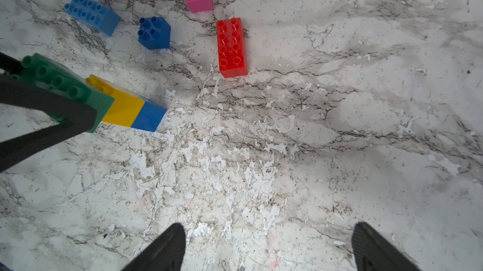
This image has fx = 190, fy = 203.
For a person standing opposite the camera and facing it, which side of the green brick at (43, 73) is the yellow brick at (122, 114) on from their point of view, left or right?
Left

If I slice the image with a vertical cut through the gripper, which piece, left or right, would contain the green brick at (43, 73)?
Left

